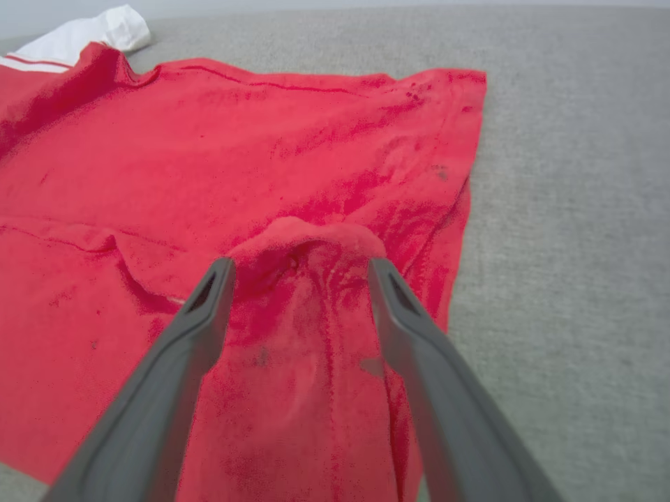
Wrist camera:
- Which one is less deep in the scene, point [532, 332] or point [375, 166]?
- Point [532, 332], by the look of it.
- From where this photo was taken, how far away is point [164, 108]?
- 0.201 meters or so.
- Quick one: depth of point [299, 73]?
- Maybe 0.206 meters.
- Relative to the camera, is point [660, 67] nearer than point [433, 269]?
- No.
